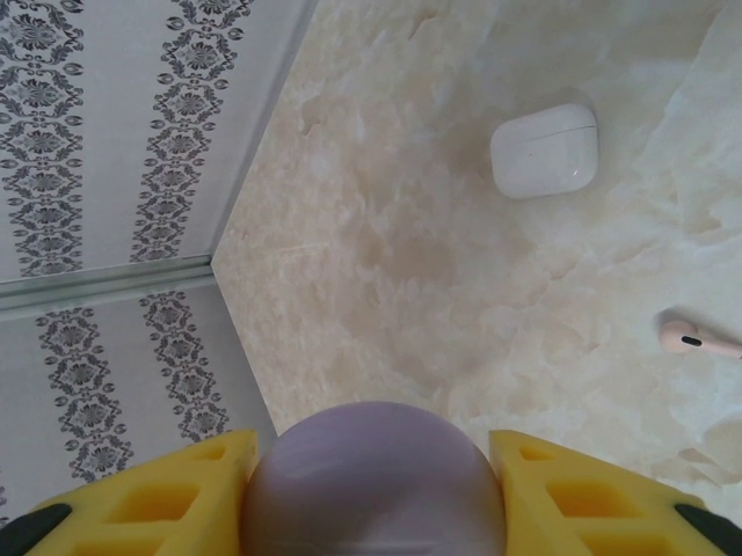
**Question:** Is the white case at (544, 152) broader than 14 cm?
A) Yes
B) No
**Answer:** B

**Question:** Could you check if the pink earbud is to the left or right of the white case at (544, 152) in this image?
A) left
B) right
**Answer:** B

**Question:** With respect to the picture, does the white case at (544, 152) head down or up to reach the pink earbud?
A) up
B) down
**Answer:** B

